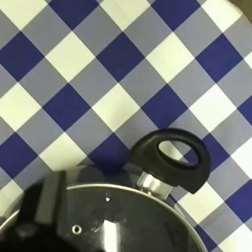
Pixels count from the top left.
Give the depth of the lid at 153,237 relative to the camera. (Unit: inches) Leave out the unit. 21.1
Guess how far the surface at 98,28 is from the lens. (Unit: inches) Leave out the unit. 19.5
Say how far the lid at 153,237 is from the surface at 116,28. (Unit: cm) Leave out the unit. 25.9
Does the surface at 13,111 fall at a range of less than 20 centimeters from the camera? no
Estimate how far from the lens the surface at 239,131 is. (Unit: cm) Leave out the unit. 53.5
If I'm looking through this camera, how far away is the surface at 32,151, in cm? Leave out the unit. 51.1
